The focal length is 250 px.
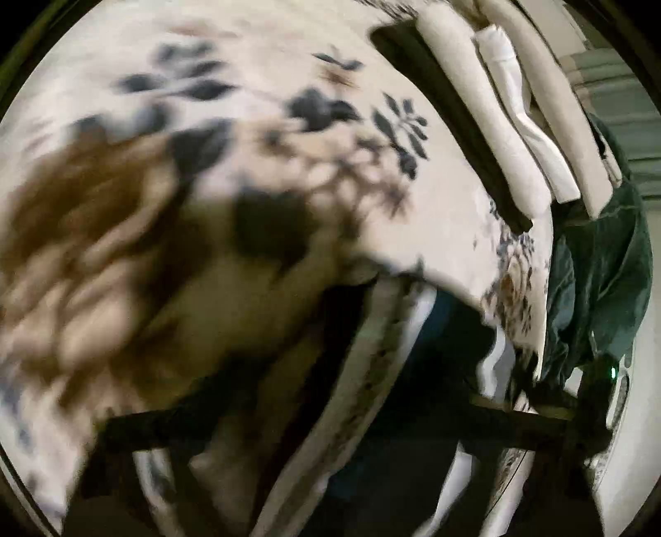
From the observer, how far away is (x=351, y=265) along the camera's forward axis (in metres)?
0.126

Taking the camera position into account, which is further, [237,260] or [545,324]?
[545,324]

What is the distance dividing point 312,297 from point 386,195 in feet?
0.241

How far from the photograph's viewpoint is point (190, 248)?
85 millimetres

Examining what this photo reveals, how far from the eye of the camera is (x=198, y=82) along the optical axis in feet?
0.248

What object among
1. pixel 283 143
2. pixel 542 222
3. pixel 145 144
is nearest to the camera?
pixel 145 144

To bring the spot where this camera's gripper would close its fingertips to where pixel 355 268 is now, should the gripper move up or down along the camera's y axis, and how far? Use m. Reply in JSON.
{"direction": "up", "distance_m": 0.041}

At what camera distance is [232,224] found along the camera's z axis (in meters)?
0.093

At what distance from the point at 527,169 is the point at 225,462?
1.049 feet

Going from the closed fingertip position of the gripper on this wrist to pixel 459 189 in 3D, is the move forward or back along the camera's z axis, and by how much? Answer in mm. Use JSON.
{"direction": "forward", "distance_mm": 60}

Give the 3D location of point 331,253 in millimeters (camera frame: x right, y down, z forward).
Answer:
(0, -12, 119)

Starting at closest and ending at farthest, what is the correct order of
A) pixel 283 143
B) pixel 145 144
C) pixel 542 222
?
1. pixel 145 144
2. pixel 283 143
3. pixel 542 222

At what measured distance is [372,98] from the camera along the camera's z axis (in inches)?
5.31

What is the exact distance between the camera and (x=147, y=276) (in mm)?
74

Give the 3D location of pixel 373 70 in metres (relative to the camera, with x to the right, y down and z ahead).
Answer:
(0.030, -0.153, 0.135)

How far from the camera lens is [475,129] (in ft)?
0.592

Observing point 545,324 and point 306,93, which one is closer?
point 306,93

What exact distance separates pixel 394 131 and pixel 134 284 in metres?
0.169

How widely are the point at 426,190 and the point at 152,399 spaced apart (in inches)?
7.74

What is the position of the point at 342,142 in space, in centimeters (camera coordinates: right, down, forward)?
(0.6, -7.3, 12.0)

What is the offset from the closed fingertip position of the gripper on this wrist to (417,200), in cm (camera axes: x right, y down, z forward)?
(5.7, -8.7, 2.4)

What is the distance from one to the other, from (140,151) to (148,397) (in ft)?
0.316

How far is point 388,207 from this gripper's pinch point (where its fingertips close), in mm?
83

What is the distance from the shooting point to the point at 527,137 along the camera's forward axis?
6.12 inches

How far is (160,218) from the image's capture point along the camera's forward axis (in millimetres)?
76

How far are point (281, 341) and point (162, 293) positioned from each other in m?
0.054

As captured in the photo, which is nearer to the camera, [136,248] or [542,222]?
[136,248]
